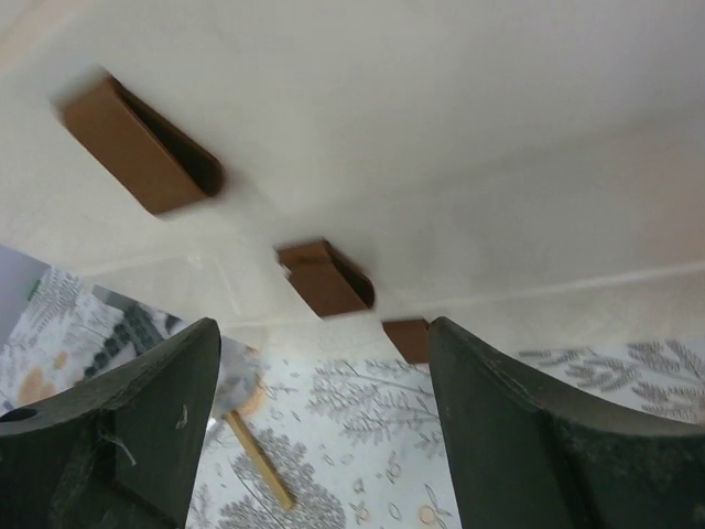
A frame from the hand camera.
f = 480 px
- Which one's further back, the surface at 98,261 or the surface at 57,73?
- The surface at 98,261.
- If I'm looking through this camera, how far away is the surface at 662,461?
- Approx. 0.048 m.
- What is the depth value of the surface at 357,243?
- Approx. 0.149 m.
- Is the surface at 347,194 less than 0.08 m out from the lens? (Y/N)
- N.
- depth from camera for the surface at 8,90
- Approx. 0.097 m.
